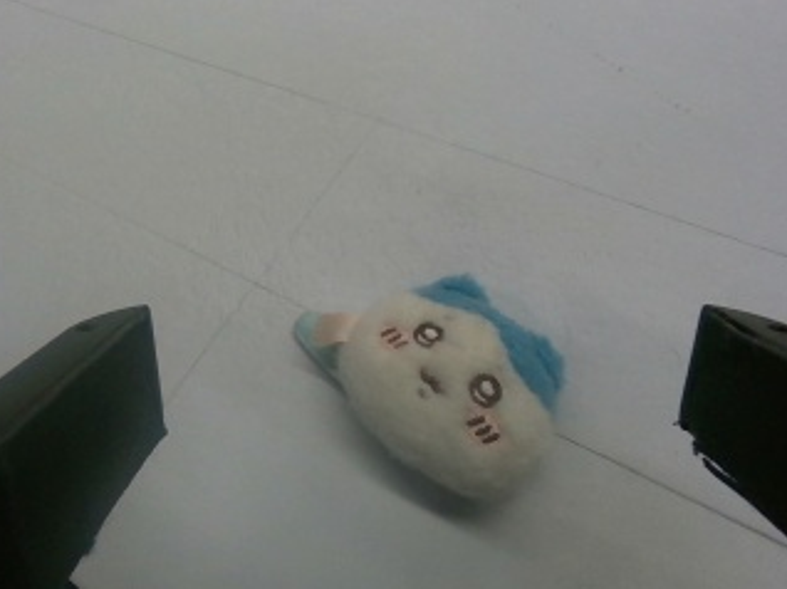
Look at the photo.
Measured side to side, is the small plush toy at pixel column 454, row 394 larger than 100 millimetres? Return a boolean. False
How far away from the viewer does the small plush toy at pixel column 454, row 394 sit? 13.9 centimetres
